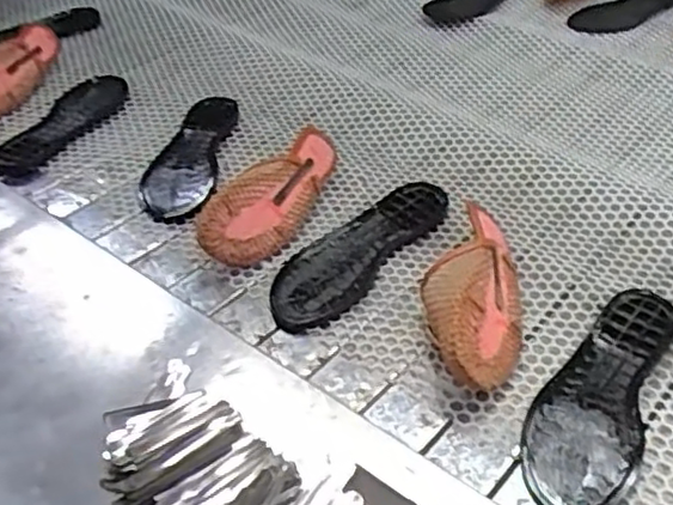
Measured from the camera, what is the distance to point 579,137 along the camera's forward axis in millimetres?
997

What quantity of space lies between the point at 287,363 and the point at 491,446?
19.8cm

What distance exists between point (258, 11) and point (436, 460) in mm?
970

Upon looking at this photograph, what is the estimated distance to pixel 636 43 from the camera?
1.180 meters

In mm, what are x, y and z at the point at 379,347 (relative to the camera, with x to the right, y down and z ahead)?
(41, 90, 724)

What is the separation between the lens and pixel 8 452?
598 millimetres

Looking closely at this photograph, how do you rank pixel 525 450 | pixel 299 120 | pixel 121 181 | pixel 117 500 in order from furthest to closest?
pixel 299 120 → pixel 121 181 → pixel 525 450 → pixel 117 500

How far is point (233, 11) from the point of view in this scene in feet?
4.560

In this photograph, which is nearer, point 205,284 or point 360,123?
point 205,284

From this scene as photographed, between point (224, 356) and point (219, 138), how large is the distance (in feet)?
1.235

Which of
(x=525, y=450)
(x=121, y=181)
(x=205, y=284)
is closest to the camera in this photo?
(x=525, y=450)

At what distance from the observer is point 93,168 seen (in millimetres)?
947

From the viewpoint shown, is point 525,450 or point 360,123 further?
point 360,123

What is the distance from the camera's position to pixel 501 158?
0.975 metres

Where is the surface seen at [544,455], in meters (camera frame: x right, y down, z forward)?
(0.170, 0.165, 0.618)

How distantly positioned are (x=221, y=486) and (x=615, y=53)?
90.9cm

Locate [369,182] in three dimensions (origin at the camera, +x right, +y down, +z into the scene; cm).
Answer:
(4.2, -8.7, 94.5)

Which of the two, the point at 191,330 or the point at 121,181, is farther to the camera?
the point at 121,181

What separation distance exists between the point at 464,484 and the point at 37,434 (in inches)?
13.44

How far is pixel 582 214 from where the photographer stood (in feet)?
2.874

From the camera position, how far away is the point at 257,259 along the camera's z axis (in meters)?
0.805

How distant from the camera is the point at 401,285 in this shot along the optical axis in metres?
0.788

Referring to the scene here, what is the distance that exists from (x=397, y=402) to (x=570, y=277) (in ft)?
0.812
